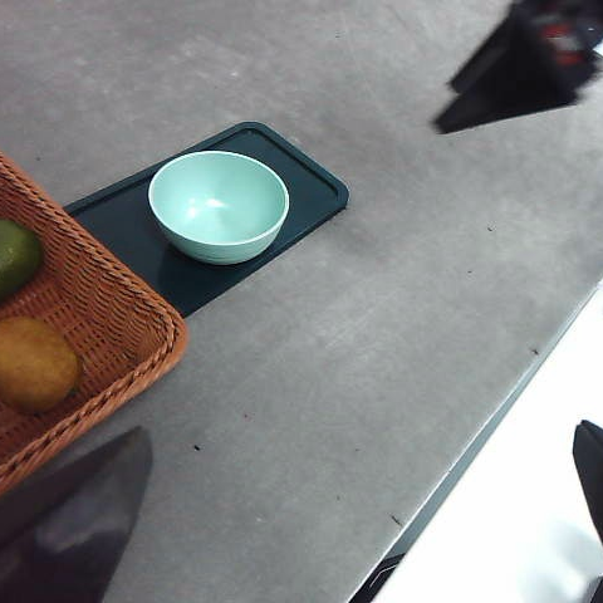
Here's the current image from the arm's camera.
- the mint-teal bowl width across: 0.12 meters.
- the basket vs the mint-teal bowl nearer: The basket.
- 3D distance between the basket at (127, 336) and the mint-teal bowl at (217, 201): 0.18 meters.
